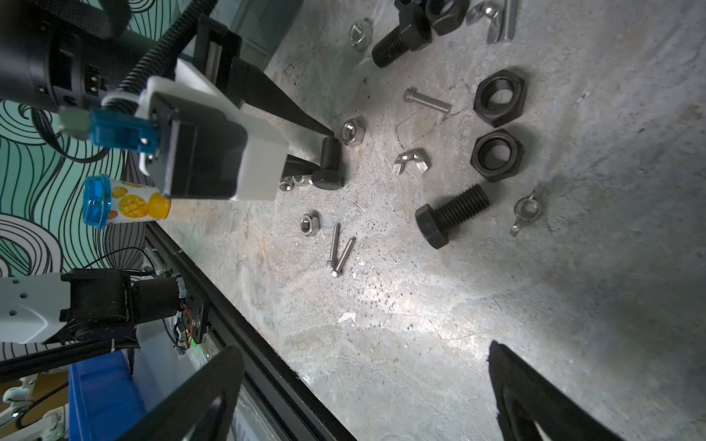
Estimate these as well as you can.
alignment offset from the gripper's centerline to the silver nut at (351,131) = Left 0.7 cm, up 5.6 cm
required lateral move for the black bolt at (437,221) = Right
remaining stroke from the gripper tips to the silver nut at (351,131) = 15.7 cm
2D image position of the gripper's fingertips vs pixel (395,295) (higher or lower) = Lower
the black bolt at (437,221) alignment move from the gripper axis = Right 4.6 cm, up 2.1 cm
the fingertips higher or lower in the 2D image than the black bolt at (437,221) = Lower
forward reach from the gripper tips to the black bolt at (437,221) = 6.9 cm
